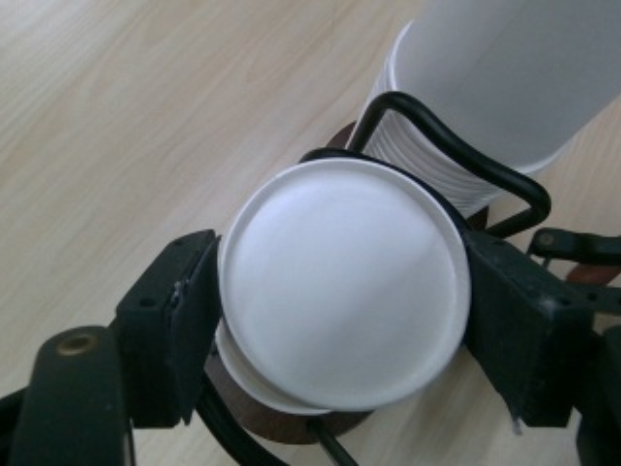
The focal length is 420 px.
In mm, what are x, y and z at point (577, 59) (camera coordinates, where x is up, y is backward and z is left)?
(43, -107, -67)

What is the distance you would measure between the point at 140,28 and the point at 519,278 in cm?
28.7

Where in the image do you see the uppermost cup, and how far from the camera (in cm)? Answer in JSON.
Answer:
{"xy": [342, 282], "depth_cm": 8.9}

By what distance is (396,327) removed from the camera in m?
0.086

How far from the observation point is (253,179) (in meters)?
0.254

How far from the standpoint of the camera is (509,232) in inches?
6.23

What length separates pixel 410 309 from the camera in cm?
8.7

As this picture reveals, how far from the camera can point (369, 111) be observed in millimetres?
149

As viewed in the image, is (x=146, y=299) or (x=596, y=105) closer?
(x=146, y=299)

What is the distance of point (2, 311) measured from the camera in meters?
0.213

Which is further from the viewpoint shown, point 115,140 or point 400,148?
point 115,140

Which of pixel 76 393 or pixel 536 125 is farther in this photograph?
pixel 536 125

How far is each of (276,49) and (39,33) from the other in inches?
5.98

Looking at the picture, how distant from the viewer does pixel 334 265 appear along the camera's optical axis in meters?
0.089

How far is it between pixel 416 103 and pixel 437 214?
57mm

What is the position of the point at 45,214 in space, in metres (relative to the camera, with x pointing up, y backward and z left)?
(0.010, -0.230, 0.149)

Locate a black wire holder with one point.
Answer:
(466, 162)

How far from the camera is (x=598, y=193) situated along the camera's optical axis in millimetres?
286

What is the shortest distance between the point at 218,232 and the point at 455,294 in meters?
0.176
